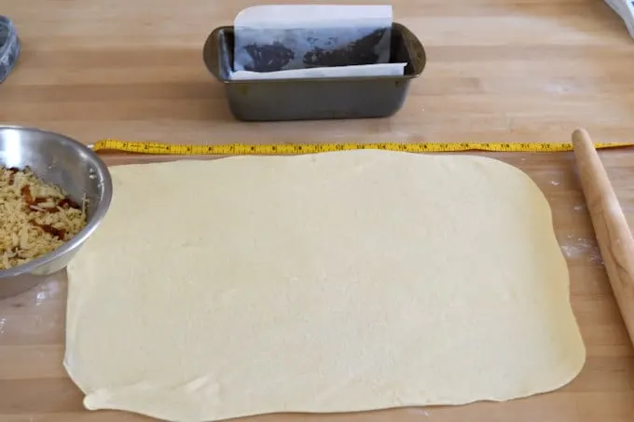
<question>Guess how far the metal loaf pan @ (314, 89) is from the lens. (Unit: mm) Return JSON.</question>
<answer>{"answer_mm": 1210}</answer>
